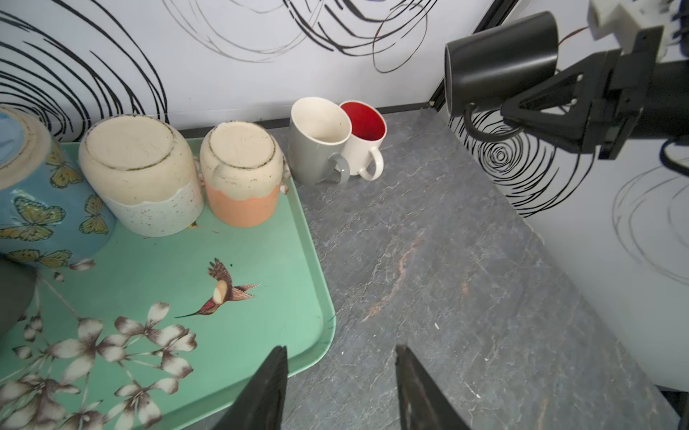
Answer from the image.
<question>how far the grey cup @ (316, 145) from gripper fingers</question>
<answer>24.2 centimeters</answer>
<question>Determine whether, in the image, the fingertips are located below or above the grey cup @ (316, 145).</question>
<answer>below</answer>
